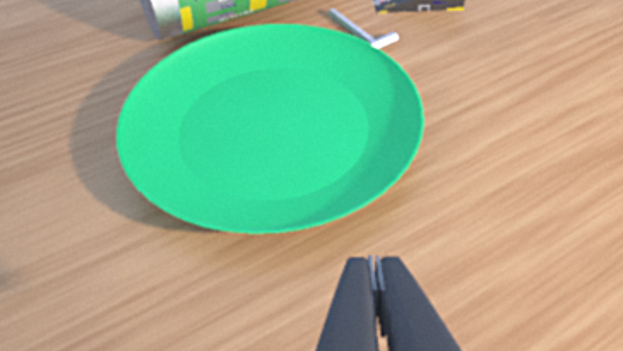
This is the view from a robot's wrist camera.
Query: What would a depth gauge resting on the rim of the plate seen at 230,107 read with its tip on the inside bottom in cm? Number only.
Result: 1.4
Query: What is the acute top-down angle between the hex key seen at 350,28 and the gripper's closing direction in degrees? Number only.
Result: 55
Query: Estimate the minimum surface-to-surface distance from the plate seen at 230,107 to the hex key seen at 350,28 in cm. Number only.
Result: 1.5
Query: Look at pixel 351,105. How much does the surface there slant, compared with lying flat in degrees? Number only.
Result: 1
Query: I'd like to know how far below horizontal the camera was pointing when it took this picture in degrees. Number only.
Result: 49
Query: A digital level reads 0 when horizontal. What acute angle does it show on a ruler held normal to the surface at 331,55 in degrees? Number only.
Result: 68
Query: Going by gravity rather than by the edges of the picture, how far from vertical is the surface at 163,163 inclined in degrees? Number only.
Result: 70
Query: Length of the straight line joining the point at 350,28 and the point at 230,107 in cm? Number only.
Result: 10.5
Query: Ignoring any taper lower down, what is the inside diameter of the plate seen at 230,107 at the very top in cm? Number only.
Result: 16.1
